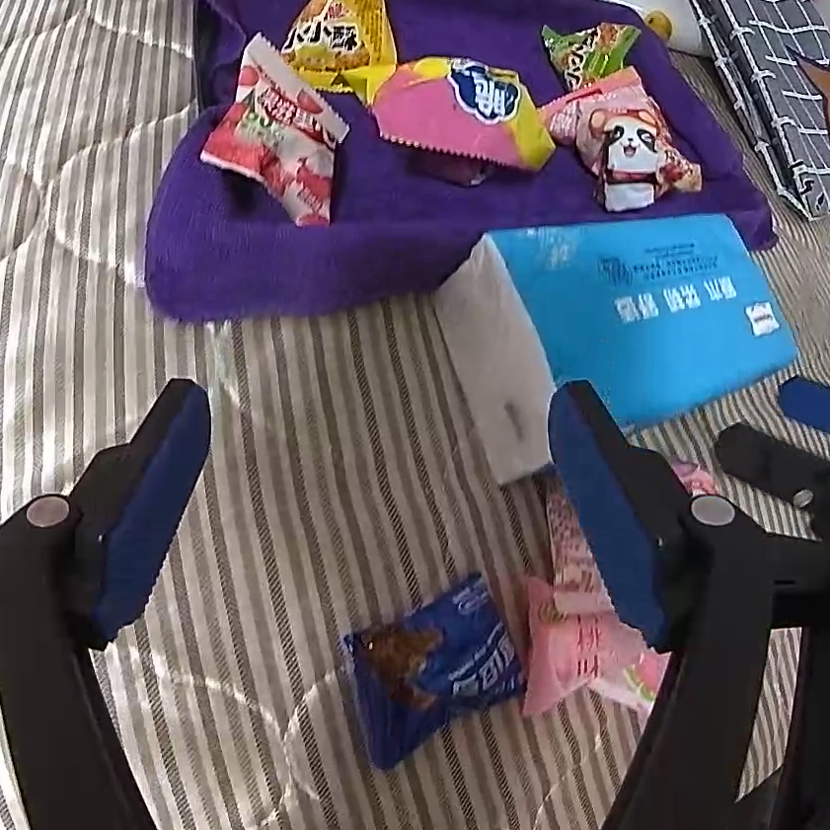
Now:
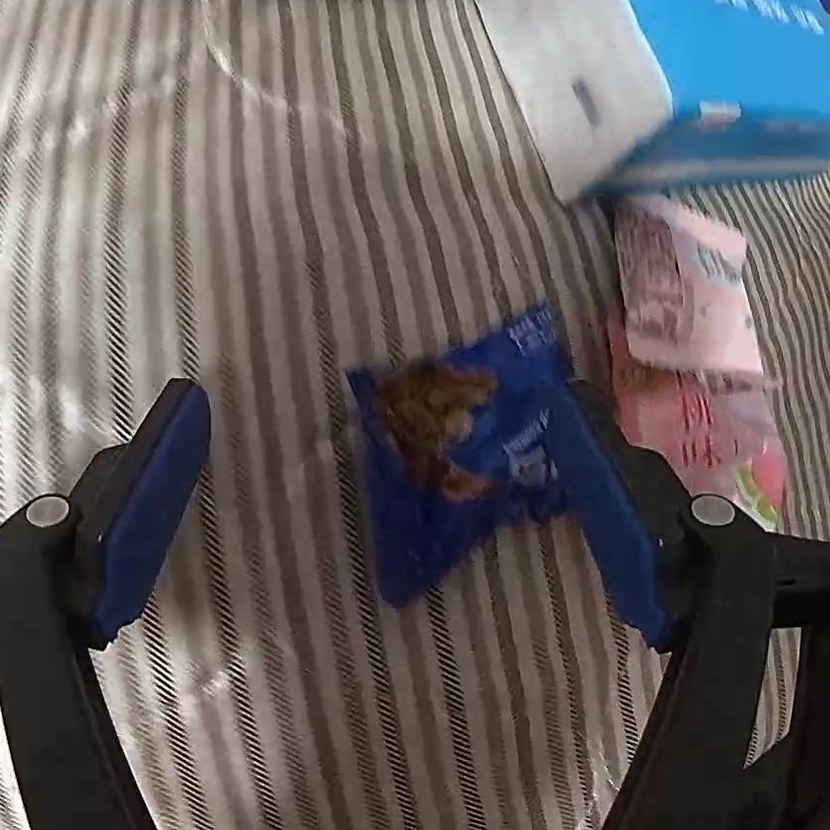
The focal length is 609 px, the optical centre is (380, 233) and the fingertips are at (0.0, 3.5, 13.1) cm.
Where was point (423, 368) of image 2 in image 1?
[390, 628]
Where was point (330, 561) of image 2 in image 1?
[320, 759]
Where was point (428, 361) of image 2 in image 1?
[395, 621]
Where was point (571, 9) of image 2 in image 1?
[504, 344]
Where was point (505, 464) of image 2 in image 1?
[450, 686]
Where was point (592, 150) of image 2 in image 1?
[519, 456]
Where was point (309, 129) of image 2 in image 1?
[304, 450]
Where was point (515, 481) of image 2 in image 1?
[457, 695]
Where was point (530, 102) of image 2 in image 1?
[474, 402]
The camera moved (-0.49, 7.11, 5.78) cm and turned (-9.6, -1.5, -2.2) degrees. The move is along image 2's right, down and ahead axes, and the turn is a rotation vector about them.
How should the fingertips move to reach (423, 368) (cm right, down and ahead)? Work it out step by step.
In image 1: (390, 628)
Lens distortion: too large to triangulate
Depth by eye ≈ 13.2 cm
Right of the camera = (x - centre x) · depth / focal length = (423 - 380) · 13.2 / 609 = 0.9 cm
Down from the camera = (y - centre y) · depth / focal length = (368 - 233) · 13.2 / 609 = 2.9 cm
From the fingertips = (right, down, depth) - fingertips = (0.9, 2.9, 13.2) - (0.0, 3.5, 13.1) = (0.9, -0.6, 0.1) cm
Between the fingers? yes
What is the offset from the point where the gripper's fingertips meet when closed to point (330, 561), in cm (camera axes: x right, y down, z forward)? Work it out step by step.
In image 1: (320, 759)
Lens distortion: too large to triangulate
Depth by eye ≈ 11.9 cm
Right of the camera ≈ -1.1 cm
Down from the camera ≈ 7.2 cm
From the fingertips = (right, down, depth) - fingertips = (-1.1, 7.2, 11.9) - (0.0, 3.5, 13.1) = (-1.1, 3.7, -1.2) cm
Between the fingers? no
